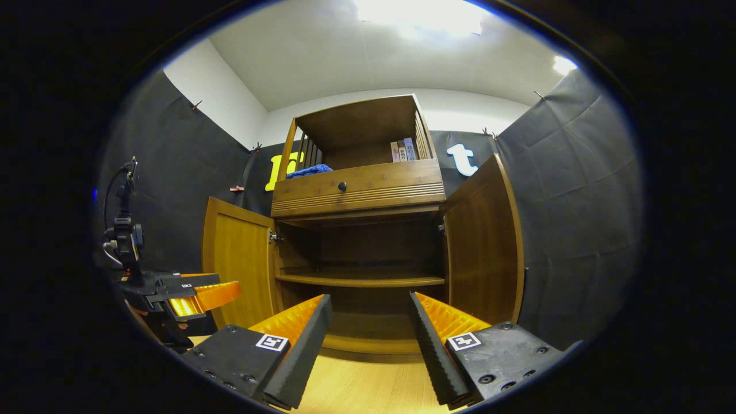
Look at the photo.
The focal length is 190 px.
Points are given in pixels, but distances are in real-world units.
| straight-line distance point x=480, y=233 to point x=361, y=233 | 0.613 m |
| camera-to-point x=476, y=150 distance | 1.106 m |
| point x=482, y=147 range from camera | 1.110 m |
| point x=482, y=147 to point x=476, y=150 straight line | 0.083 m |
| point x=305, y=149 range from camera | 0.883 m |
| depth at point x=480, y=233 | 0.268 m |
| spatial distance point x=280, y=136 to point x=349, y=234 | 1.573 m |
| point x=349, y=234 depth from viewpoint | 0.842 m |
